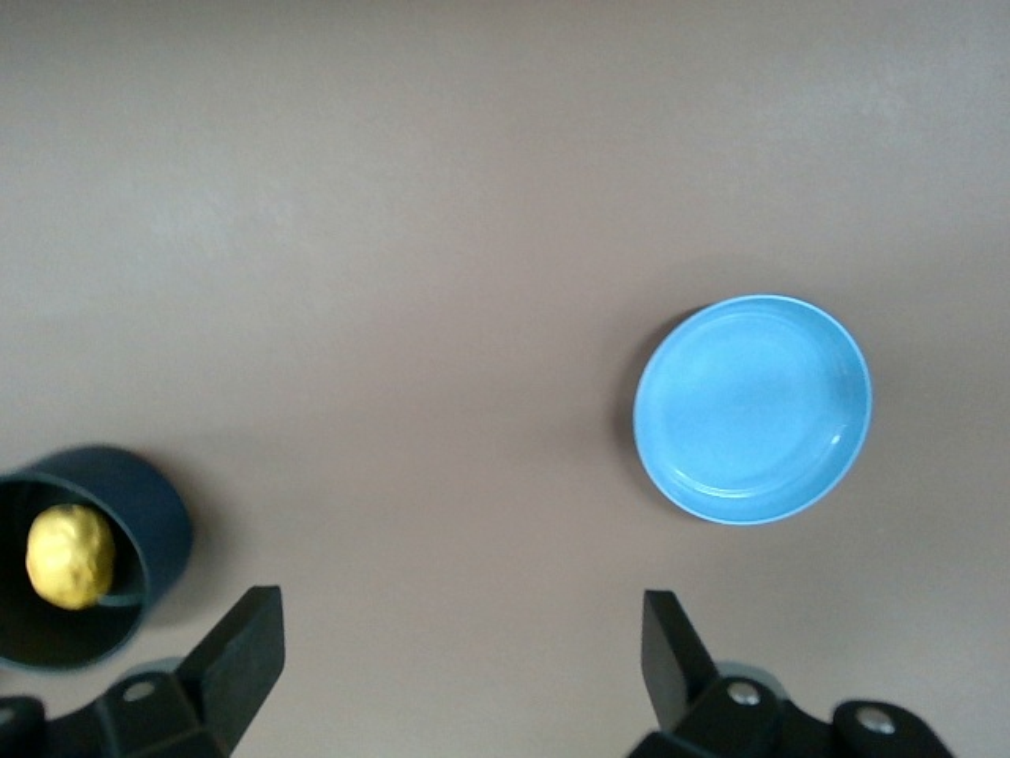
What is the maximum extent of the potato @ (71, 556)?
(A) 8.7 cm
(B) 17.2 cm
(C) 34.2 cm
(D) 67.7 cm
A
